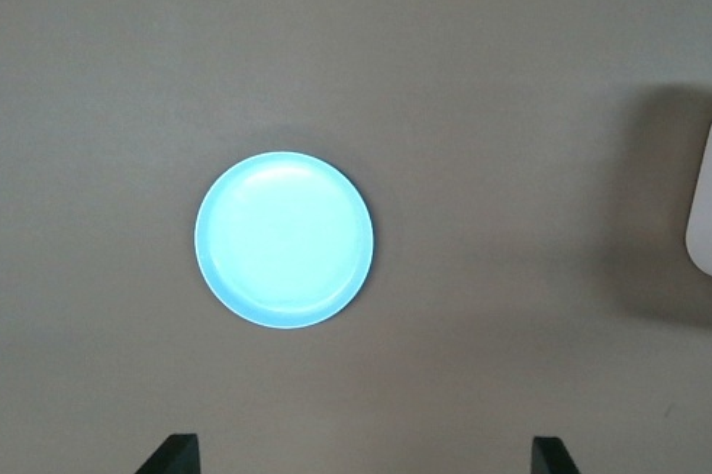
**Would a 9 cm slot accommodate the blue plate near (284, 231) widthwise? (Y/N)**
N

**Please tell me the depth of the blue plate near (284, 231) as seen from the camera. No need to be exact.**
The blue plate near (284, 231) sits about 24 in away.

